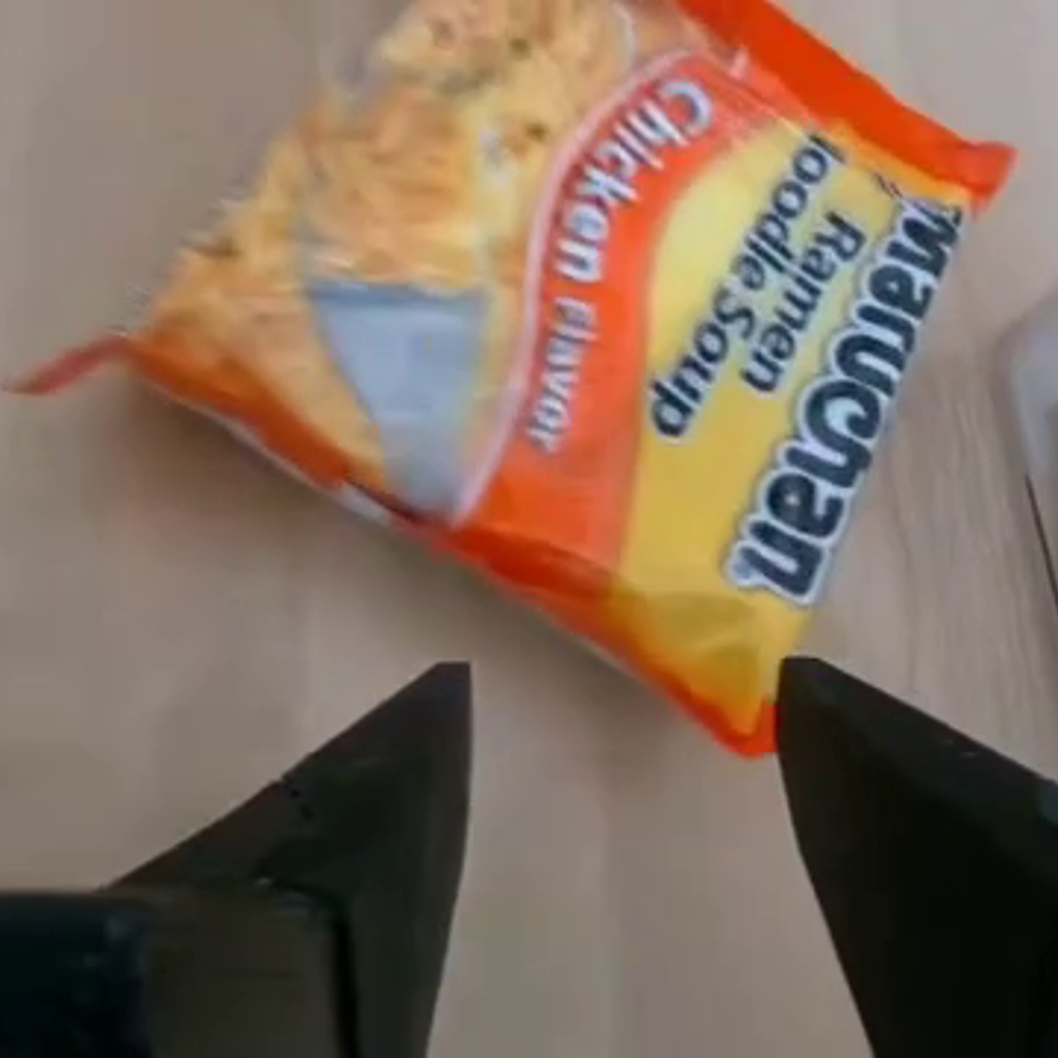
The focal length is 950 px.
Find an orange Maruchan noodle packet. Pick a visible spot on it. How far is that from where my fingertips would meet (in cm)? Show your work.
Where the fingertips would meet: at (624, 695), depth ~ 10.9 cm
Orange Maruchan noodle packet: at (548, 304), depth ~ 13.7 cm
Ahead = object depth - fingertip depth = 13.7 - 10.9 = 2.8 cm
Right of the fingertips ~ -0.8 cm
Down from the fingertips ~ -5.2 cm
Distance = sqrt(ahead**2 + right**2 + down**2) = sqrt(2.8**2 + (-0.8)**2 + (-5.2)**2) = 6.0 cm
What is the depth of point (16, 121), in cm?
15.5
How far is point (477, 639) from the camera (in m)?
0.149
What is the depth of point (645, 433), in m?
0.136
